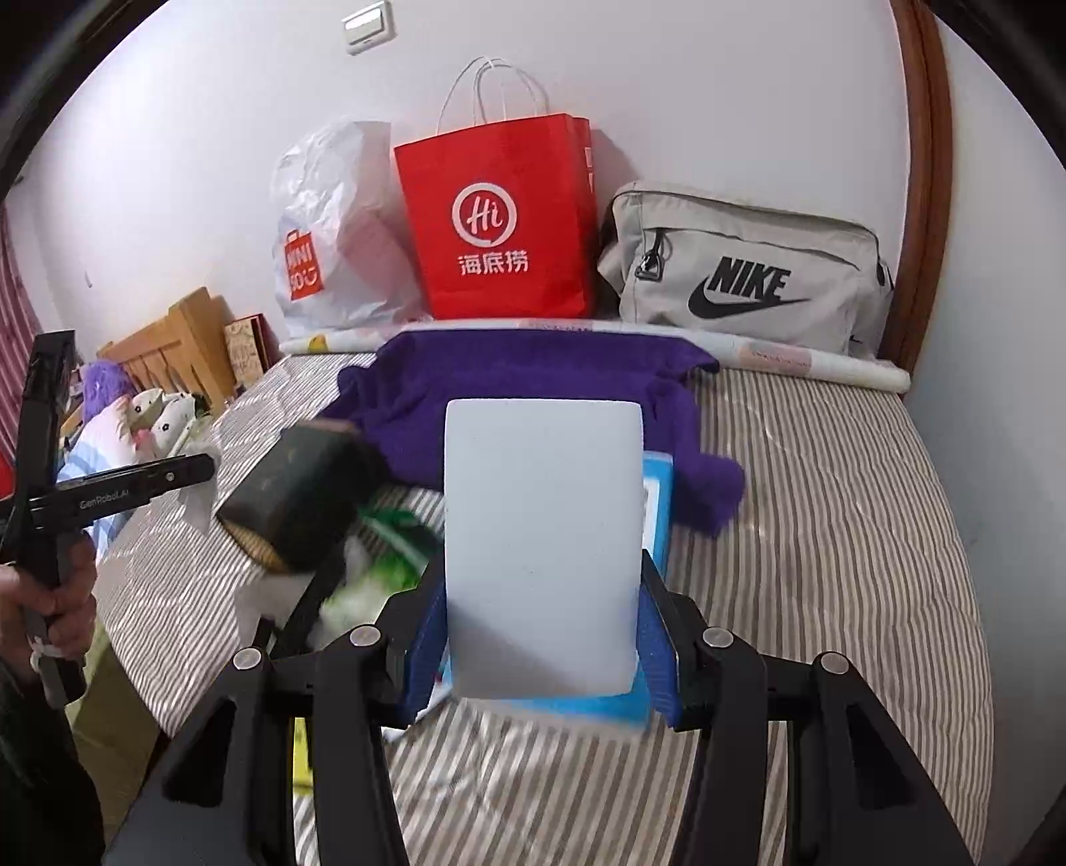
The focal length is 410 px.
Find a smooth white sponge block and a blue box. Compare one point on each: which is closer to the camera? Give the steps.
Smooth white sponge block: at (543, 553), depth ≈ 10.1 cm
Blue box: at (657, 493), depth ≈ 21.9 cm
Depths: 10.1 < 21.9
Closer: smooth white sponge block
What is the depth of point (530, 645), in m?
0.099
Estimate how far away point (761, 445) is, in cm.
32.0
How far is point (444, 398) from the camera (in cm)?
40.9
